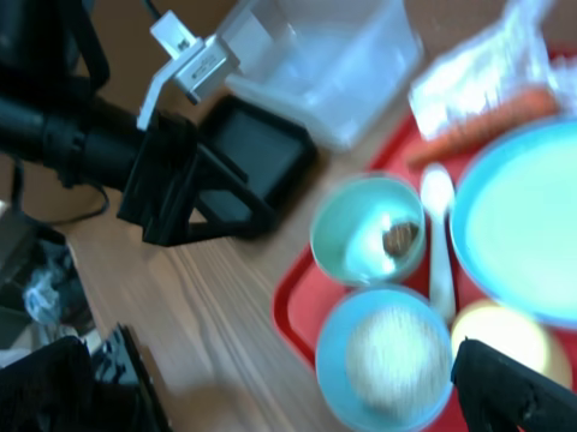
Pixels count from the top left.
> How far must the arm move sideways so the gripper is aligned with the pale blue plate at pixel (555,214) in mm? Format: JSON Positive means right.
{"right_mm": 246}
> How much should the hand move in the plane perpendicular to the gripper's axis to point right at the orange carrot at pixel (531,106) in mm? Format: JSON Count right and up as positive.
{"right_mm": 239, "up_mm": 15}
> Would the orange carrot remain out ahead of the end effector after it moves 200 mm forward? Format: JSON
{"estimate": true}
